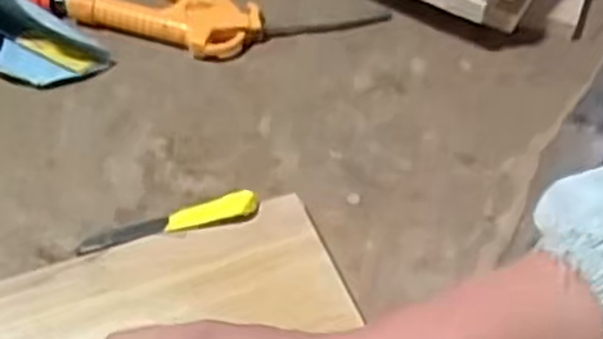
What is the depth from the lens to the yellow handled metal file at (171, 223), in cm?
46.5
